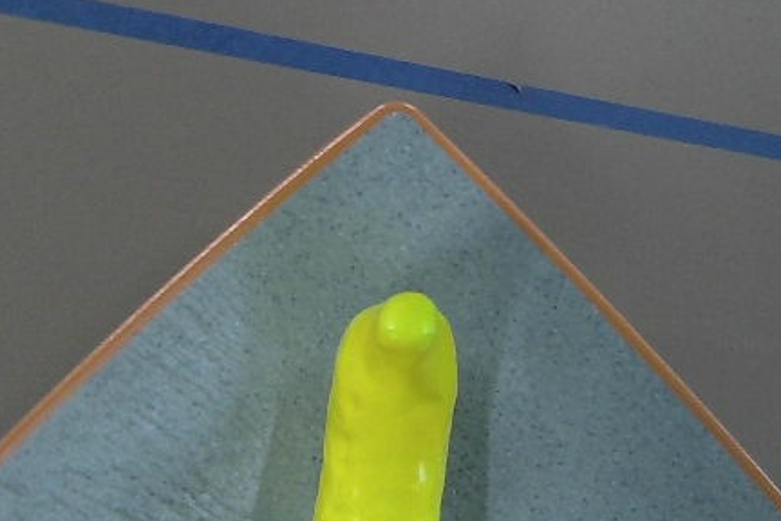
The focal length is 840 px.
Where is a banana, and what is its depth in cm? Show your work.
Location: (395, 371)
Edges: (321, 476), (442, 489)
Size in pixels = √((442 - 321)² + (489 - 476)²) = 122 px
Physical size ≈ 3.3 cm
Depth = focal length · physical size / size in pixels = 840 · 3.3 / 122 = 22.7 cm
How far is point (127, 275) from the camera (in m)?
0.274
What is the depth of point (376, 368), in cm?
21.2
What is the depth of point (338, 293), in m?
0.241
